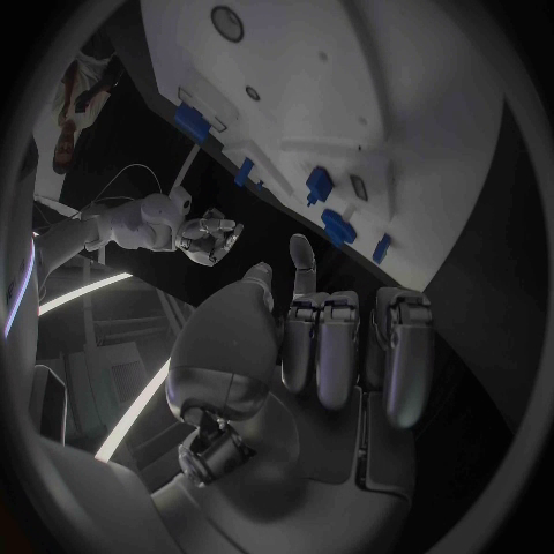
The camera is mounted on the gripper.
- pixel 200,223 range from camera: 0.306 m
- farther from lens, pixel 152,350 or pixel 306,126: Pixel 152,350
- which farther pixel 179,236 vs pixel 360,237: Pixel 179,236
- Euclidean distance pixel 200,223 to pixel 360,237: 0.310 m
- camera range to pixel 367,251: 0.238 m
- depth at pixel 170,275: 1.273 m
